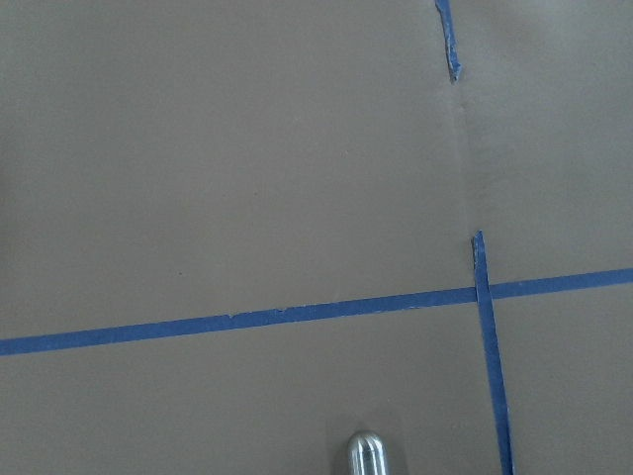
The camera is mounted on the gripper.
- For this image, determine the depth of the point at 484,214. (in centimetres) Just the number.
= 31.2
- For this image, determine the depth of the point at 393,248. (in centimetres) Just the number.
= 30.6
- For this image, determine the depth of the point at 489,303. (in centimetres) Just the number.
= 30.6
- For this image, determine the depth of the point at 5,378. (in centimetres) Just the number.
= 28.5
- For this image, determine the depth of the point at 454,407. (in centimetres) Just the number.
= 29.7
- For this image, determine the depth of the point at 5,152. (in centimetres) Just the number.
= 30.0
